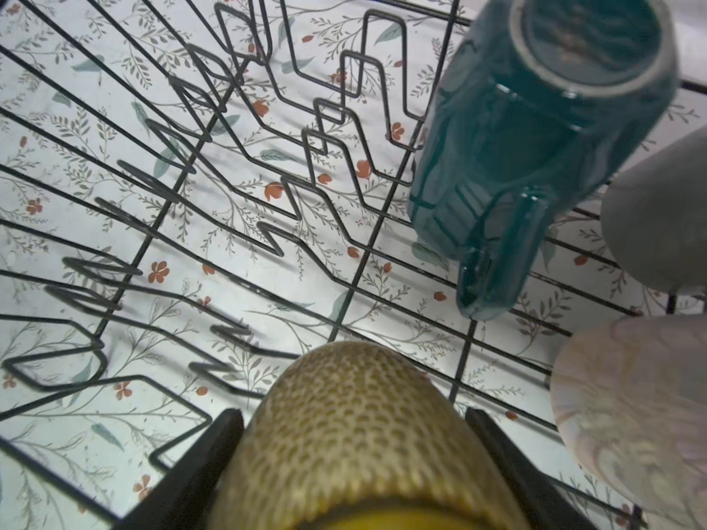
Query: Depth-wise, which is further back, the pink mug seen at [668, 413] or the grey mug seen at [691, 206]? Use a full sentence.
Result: Between the pink mug seen at [668, 413] and the grey mug seen at [691, 206], the one lying at greater depth is the grey mug.
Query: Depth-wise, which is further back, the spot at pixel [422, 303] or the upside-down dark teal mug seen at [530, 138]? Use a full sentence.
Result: Between the spot at pixel [422, 303] and the upside-down dark teal mug seen at [530, 138], the one lying at greater depth is the spot at pixel [422, 303].
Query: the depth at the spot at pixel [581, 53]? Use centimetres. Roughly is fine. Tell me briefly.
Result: The depth of the spot at pixel [581, 53] is 9 centimetres.
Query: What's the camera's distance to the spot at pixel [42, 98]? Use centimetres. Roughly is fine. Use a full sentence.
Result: From the viewpoint of this photo, the spot at pixel [42, 98] is 27 centimetres away.
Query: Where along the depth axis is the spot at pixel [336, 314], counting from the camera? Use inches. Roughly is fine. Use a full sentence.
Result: The distance from the camera to the spot at pixel [336, 314] is 8 inches.
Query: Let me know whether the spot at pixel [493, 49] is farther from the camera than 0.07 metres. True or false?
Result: True.
